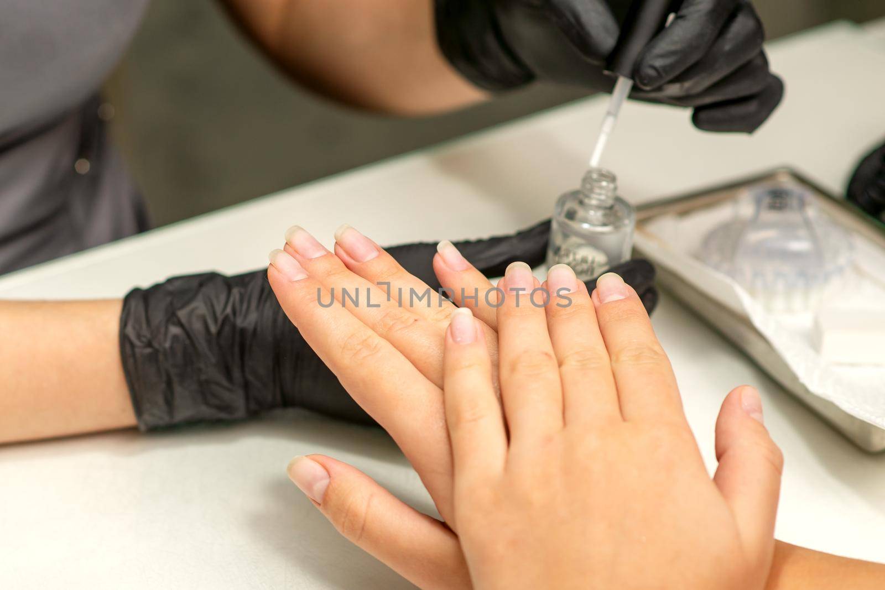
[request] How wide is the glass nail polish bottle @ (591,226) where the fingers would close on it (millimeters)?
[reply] 31
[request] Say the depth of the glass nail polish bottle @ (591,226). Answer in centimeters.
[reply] 44.9
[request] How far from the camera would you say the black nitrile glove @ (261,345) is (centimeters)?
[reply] 44.2
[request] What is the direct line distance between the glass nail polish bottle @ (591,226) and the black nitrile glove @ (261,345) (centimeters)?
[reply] 12.8
